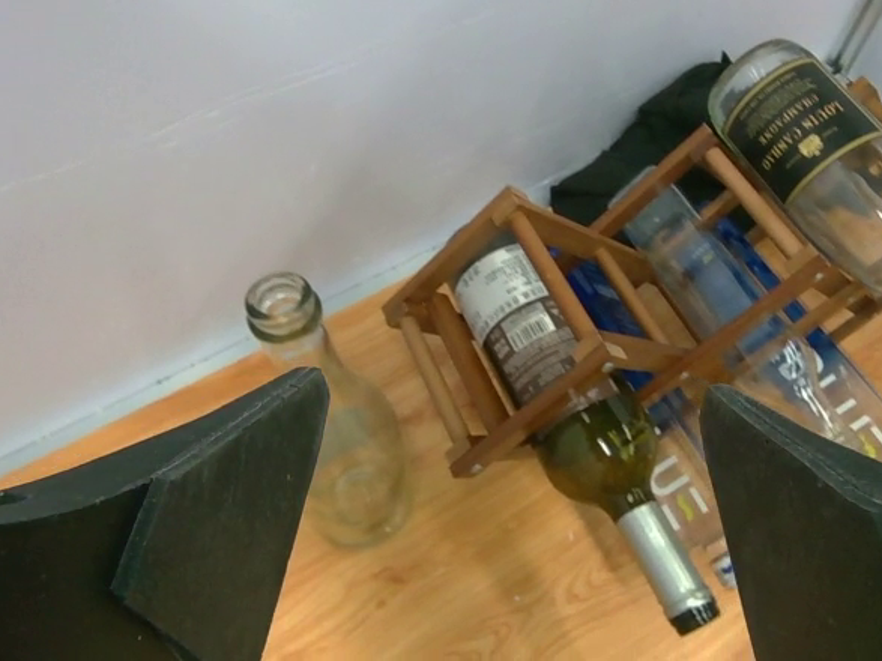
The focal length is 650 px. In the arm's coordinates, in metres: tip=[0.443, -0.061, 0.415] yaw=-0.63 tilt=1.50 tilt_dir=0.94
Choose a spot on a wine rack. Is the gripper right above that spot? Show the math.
Wine rack: at (419, 311)
Where the gripper would land: (495, 649)
Offset right in the picture ≈ -0.060 m
Offset up in the picture ≈ 0.182 m
Picture right, in the arm's axes = (cos(yaw), sin(yaw)) = (cos(-0.63), sin(-0.63)) = (0.808, -0.589)
Picture up, in the arm's axes = (-sin(yaw), cos(yaw)) = (0.589, 0.808)
Move = offset right × picture right + offset up × picture up = -0.060 × (0.808, -0.589) + 0.182 × (0.589, 0.808) = (0.059, 0.182) m
Target = tip + move = (0.443, -0.061) + (0.059, 0.182) = (0.502, 0.121) m
Distance to move = √(0.059² + 0.182²) = 0.191 m
Lined up (within 0.02 m)? 0.191 ≥ 0.02, so no
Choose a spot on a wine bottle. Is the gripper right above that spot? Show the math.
Wine bottle: at (597, 446)
Where the gripper would land: (495, 649)
Offset right in the picture ≈ 0.055 m
Offset up in the picture ≈ 0.083 m
Picture right, in the arm's axes = (cos(yaw), sin(yaw)) = (cos(-0.63), sin(-0.63)) = (0.808, -0.589)
Picture up, in the arm's axes = (-sin(yaw), cos(yaw)) = (0.589, 0.808)
Move = offset right × picture right + offset up × picture up = 0.055 × (0.808, -0.589) + 0.083 × (0.589, 0.808) = (0.093, 0.035) m
Target = tip + move = (0.443, -0.061) + (0.093, 0.035) = (0.536, -0.026) m
Distance to move = √(0.093² + 0.035²) = 0.099 m
Lined up (within 0.02 m)? 0.099 ≥ 0.02, so no
